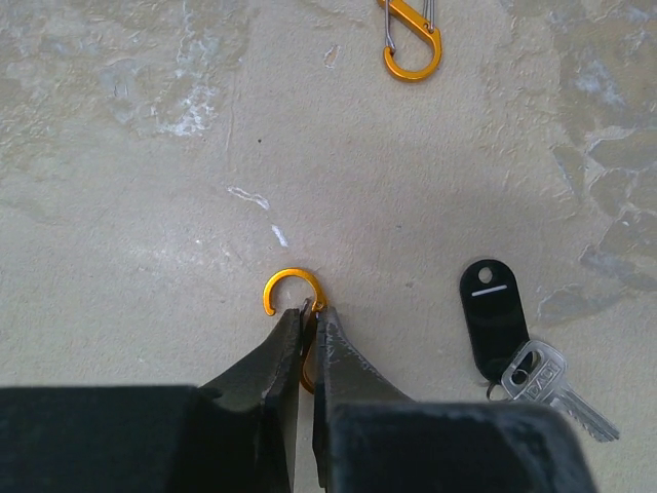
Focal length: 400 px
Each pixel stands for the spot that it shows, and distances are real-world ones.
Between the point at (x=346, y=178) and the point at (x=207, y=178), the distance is 0.054 m.
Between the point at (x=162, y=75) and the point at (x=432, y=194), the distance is 0.116 m.
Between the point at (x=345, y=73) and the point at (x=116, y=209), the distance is 0.104 m.
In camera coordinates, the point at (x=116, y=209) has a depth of 0.154 m.
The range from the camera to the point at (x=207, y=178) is 0.155 m.
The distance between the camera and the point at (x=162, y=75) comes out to 0.155 m.
